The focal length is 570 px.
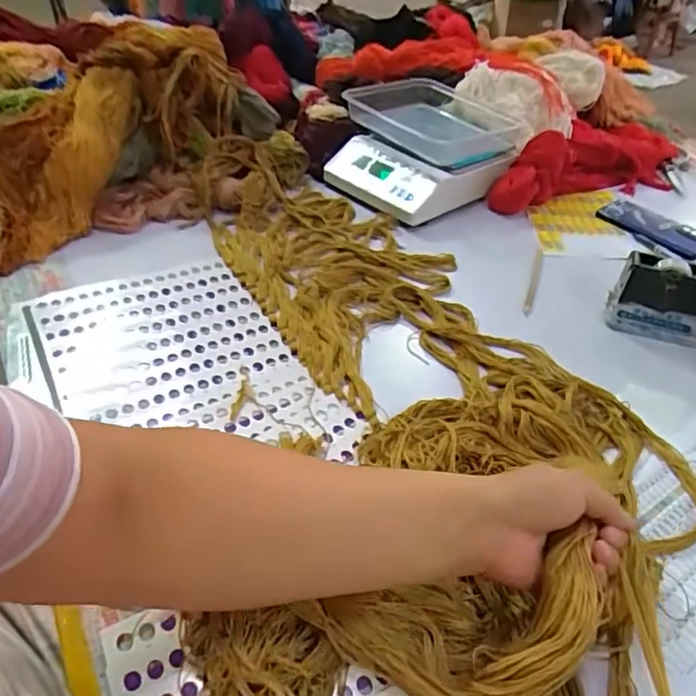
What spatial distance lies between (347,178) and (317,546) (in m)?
0.644

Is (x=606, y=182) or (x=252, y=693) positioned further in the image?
(x=606, y=182)

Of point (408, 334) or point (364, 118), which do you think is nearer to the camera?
point (408, 334)

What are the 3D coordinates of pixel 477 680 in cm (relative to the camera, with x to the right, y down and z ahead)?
(7.5, 19.4, 31.2)

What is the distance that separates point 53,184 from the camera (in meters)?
0.751

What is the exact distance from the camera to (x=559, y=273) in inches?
29.48

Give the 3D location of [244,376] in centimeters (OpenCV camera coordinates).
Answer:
(-9.7, 2.9, 56.9)

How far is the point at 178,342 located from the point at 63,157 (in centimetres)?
30.4

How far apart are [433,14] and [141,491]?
119.9cm

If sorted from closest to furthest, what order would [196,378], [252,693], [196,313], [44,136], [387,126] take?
1. [252,693]
2. [196,378]
3. [196,313]
4. [44,136]
5. [387,126]

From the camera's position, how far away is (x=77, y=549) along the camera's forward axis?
318 mm

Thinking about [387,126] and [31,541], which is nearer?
[31,541]

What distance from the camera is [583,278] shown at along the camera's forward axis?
29.44 inches

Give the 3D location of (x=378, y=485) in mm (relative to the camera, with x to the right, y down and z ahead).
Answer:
(19, 83, 339)

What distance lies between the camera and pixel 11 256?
69.8 centimetres

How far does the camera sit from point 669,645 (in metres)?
0.360

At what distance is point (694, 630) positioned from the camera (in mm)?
366

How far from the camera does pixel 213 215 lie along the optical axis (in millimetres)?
819

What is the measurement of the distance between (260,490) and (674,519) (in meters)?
0.341

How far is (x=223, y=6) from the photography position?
1.848 meters

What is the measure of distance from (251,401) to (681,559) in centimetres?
38.9

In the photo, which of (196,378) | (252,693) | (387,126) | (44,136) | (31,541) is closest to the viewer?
(31,541)

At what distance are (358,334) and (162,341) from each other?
0.652ft
